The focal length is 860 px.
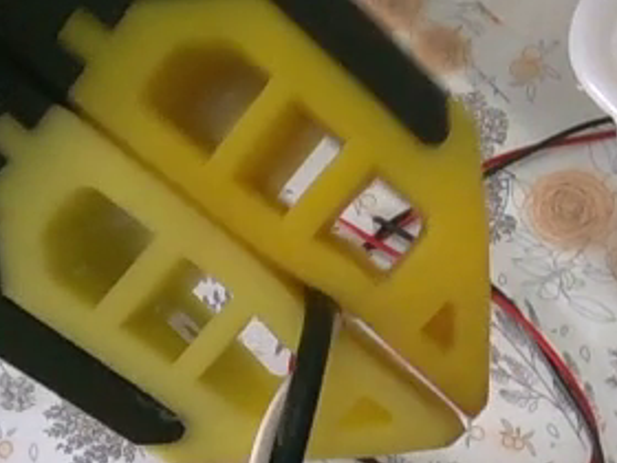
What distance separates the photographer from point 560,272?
38.9 cm

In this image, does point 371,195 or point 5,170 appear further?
point 371,195

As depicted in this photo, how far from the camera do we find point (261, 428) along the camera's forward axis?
0.305 feet

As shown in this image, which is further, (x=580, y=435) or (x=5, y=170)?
(x=580, y=435)

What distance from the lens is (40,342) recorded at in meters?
0.093

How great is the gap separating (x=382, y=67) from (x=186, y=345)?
0.038 metres

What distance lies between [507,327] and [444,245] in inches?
11.57

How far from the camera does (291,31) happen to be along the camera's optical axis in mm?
87

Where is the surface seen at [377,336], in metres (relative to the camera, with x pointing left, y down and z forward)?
(-0.008, 0.013, 0.103)

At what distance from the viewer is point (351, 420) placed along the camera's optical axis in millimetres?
104

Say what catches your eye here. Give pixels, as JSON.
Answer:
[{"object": "cables", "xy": [278, 448]}]

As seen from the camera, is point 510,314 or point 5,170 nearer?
point 5,170

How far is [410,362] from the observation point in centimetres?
10.0

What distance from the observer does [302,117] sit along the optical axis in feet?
0.302

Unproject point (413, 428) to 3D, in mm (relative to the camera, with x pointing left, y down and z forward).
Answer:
(-13, 24, 104)

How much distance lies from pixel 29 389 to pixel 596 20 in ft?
0.914

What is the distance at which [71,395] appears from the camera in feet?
0.312

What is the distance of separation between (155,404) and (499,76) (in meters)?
0.370
